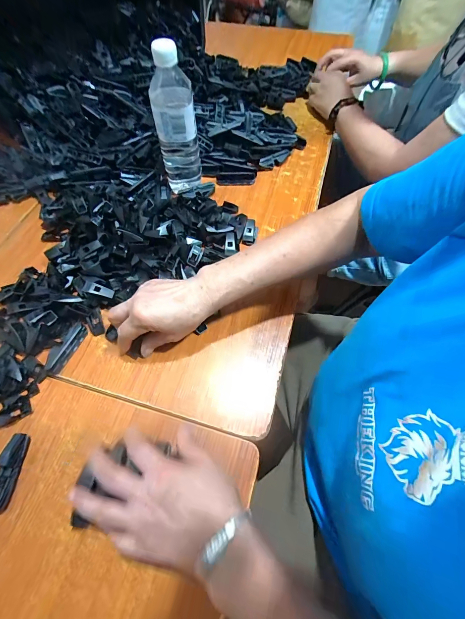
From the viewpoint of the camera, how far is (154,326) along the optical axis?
0.32 m

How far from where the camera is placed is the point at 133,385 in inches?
14.23

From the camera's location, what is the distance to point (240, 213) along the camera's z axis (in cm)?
51.3

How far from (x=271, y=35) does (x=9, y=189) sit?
991mm

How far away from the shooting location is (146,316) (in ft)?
1.03

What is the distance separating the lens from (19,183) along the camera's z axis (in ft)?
1.76

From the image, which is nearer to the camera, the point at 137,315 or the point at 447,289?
the point at 447,289

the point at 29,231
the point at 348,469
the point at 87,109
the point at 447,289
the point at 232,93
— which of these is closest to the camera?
the point at 447,289

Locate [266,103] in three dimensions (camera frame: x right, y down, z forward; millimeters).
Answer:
(82, -500, 683)

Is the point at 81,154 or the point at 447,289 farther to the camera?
the point at 81,154

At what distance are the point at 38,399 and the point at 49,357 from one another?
55 millimetres

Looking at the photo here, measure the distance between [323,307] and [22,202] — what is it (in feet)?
2.64

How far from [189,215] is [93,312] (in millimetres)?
218

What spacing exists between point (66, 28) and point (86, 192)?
1.599 ft

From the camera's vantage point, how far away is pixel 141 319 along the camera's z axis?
1.037ft

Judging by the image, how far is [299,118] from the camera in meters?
0.67

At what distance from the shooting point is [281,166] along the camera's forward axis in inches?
22.74

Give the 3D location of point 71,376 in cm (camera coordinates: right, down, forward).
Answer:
(-21.1, 8.7, 36.9)

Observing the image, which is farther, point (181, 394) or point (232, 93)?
point (232, 93)

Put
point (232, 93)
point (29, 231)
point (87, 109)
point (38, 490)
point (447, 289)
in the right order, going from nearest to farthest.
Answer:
1. point (447, 289)
2. point (38, 490)
3. point (29, 231)
4. point (87, 109)
5. point (232, 93)

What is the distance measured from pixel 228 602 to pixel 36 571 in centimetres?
20.0

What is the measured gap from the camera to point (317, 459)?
0.33 m

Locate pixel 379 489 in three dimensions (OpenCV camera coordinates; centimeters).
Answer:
(11.1, 13.6, 21.2)
